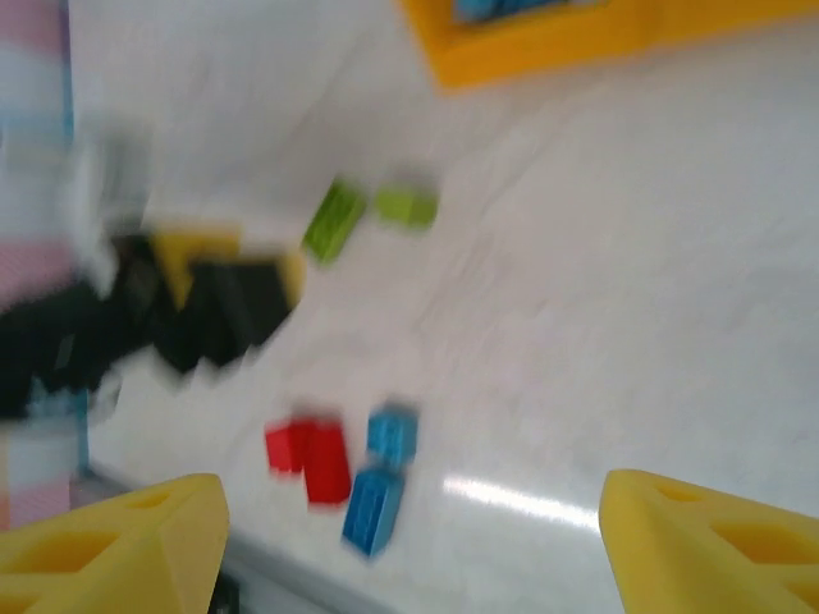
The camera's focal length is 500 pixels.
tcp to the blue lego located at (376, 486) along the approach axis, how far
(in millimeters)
Approximately 203 millimeters.
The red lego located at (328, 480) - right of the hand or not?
No.
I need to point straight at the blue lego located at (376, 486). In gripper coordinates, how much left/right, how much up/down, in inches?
Left by 0.9 inches, down by 8.1 inches.
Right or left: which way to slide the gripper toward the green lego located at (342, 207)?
Left.
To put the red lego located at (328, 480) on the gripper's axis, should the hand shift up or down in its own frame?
Down.
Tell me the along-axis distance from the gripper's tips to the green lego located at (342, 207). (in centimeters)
Approximately 30.7 centimeters.
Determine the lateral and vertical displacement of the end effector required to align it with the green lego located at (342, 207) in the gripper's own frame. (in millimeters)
Left by 49 millimeters, down by 27 millimeters.
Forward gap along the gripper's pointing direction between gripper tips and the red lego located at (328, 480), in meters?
Approximately 0.225 meters.
